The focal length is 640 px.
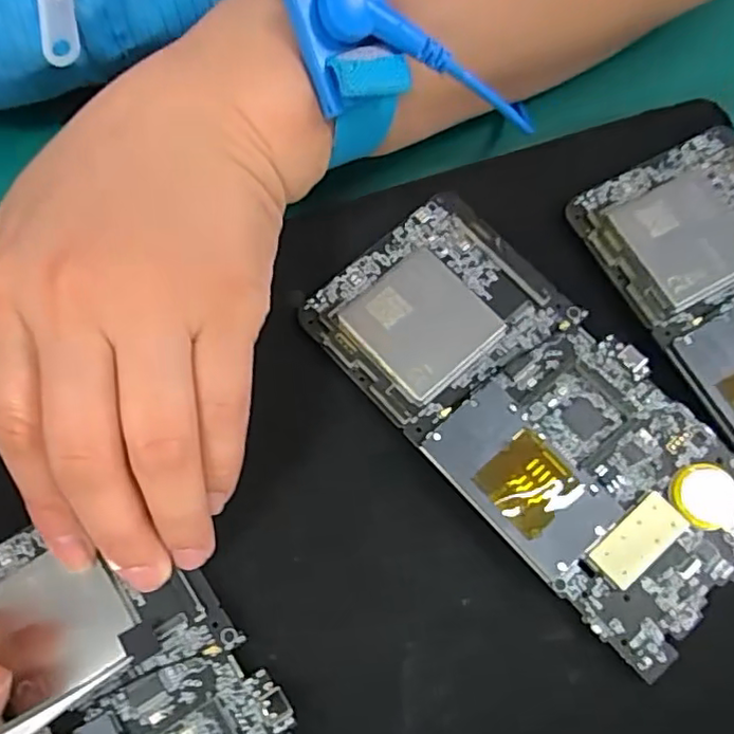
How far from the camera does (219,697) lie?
172mm

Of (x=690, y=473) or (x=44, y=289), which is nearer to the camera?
(x=44, y=289)

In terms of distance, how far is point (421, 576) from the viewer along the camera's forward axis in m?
0.20

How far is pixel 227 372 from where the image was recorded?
169mm

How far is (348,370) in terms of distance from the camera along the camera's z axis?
21.2 cm

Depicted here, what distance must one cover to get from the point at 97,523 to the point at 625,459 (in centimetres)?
16.0

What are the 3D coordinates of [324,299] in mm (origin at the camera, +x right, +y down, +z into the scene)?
(-16, -21, 222)

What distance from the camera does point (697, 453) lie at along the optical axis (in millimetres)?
211

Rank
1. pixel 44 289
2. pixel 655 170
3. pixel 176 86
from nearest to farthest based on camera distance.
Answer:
pixel 44 289 < pixel 176 86 < pixel 655 170

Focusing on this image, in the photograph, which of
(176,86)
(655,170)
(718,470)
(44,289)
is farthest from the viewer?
(655,170)

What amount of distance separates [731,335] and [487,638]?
12.7 cm

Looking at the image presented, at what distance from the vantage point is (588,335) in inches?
8.81

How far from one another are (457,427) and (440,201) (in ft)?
0.27

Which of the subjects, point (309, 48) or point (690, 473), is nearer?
point (309, 48)

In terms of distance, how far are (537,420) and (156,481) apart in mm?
121

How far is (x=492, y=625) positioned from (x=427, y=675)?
0.97 inches

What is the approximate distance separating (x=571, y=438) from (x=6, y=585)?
182 mm

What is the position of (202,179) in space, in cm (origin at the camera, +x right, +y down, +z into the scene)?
(-4.4, -4.7, 17.1)

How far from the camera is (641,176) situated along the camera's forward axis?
24.8 centimetres

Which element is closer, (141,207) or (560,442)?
(141,207)

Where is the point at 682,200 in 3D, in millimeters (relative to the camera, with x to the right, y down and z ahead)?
(108, -56, 245)

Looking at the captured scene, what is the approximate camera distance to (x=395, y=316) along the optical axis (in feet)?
0.71

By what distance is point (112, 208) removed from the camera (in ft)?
0.52
